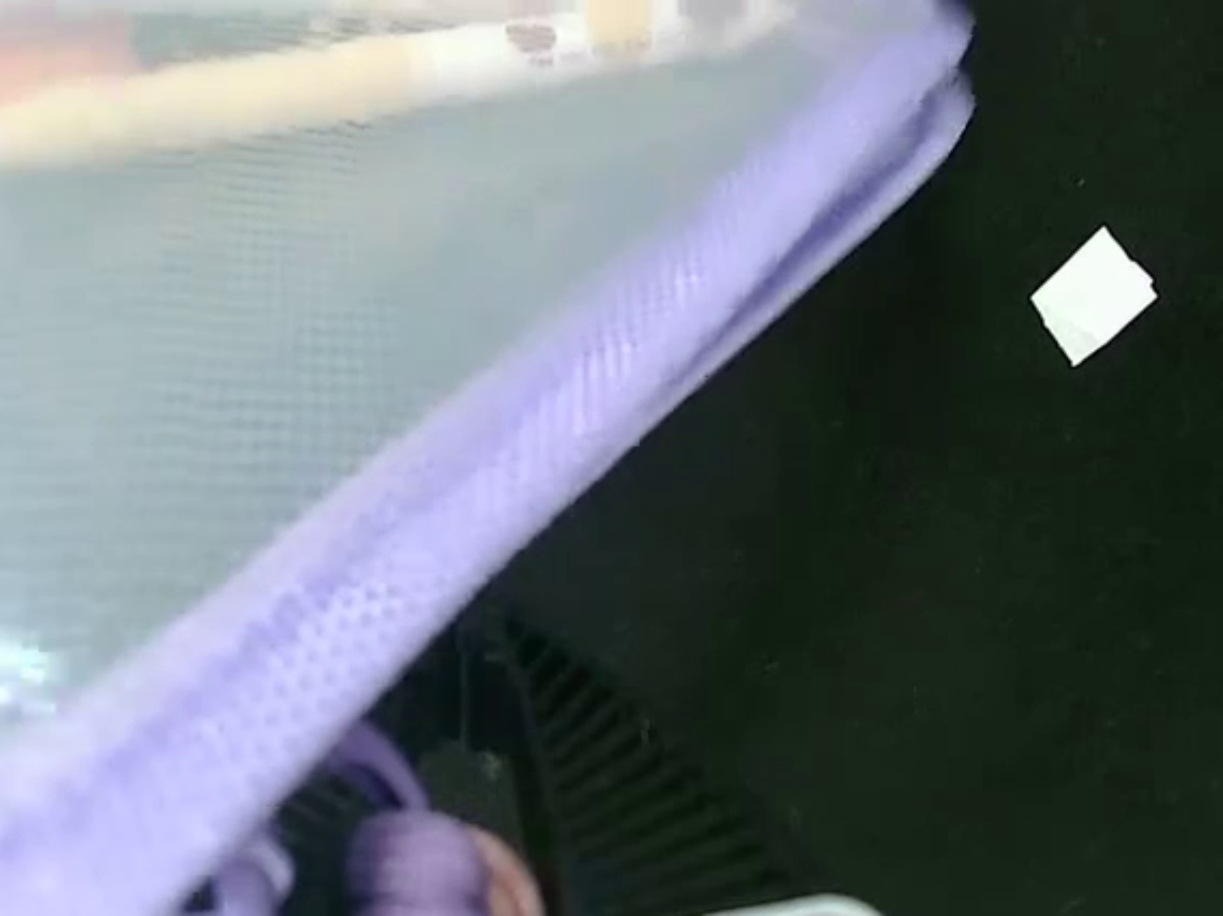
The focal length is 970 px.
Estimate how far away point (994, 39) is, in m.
0.219
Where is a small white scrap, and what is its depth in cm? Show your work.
Pixel: (1095, 292)
Edge pixels: (1062, 267), (1121, 332)
Apparent size = √((1121 - 1062)² + (332 - 267)²) = 88 px
Physical size ≈ 2.2 cm
Depth = focal length · physical size / apparent size = 970 · 2.2 / 88 = 24.2 cm
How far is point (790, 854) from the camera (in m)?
0.070
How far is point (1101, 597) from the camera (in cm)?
25.1
